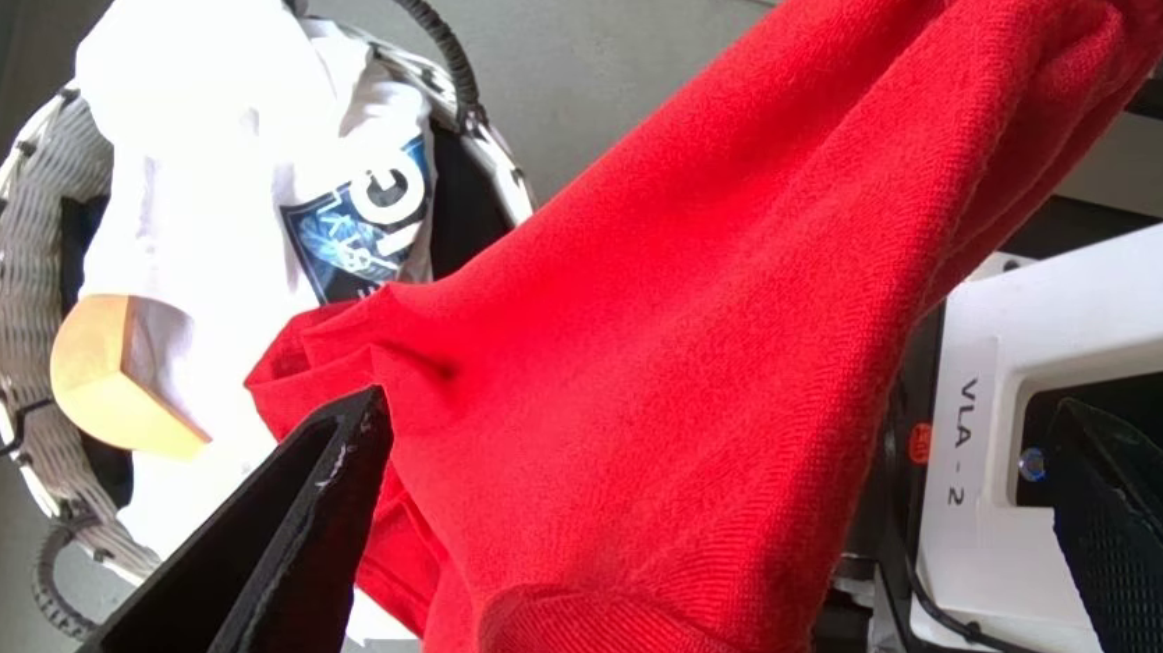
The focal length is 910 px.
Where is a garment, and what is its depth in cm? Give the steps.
Position in the image: (263, 126)
Opposite edges: (87, 255), (426, 248)
Size in the image = √((426 − 87)² + (255 − 248)²) = 339 px
Actual size ≈ 20.9 cm
Distance = focal length × actual size / size in the image = 910 × 20.9 / 339 = 56.1 cm
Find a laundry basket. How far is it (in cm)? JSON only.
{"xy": [59, 160], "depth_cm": 58.2}
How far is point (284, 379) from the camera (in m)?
0.55
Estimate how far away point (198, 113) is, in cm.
55.7
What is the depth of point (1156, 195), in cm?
46.5
